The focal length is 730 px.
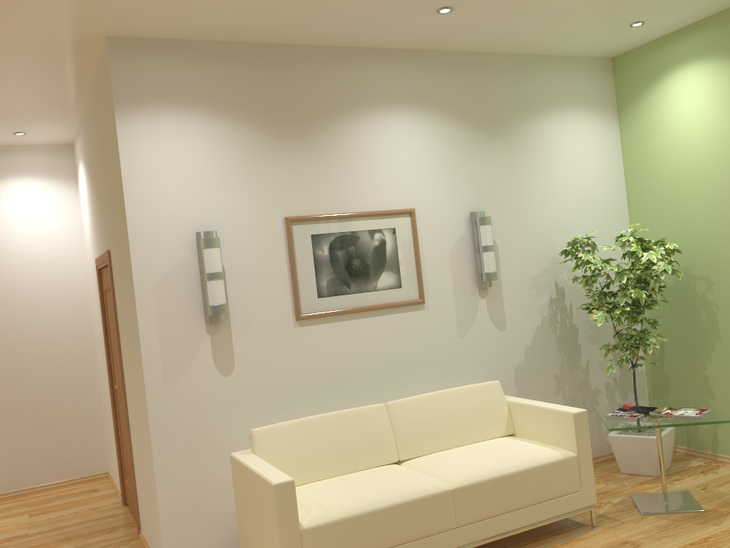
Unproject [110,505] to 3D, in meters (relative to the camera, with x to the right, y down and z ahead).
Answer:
(-2.19, 1.99, 6.28)

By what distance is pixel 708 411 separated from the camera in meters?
4.63

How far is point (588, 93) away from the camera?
6.07 metres

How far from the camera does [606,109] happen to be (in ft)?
20.2

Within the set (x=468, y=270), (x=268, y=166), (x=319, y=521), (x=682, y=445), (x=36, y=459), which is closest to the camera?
(x=319, y=521)

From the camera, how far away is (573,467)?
4496mm

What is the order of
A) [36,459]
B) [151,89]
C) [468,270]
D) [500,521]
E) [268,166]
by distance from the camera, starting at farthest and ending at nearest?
[36,459] → [468,270] → [268,166] → [151,89] → [500,521]

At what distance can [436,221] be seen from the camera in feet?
17.7

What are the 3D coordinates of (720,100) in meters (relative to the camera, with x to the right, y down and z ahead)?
(2.61, -1.27, 5.29)

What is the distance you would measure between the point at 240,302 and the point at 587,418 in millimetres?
2332

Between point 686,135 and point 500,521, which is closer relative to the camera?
point 500,521

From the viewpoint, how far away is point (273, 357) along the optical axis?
15.8 ft

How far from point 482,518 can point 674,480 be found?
191 cm

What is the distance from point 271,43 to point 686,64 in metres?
3.15

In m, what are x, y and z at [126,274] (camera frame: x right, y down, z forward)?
(-1.53, 0.00, 4.70)

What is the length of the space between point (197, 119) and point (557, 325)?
3.19 meters

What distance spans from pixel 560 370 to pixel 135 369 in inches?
128

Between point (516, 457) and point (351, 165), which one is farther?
point (351, 165)

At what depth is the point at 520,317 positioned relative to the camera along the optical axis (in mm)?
5665

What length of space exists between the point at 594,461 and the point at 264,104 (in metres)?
3.82

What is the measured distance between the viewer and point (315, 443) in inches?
177

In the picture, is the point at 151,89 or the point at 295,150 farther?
the point at 295,150

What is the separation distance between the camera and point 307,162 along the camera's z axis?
497 centimetres
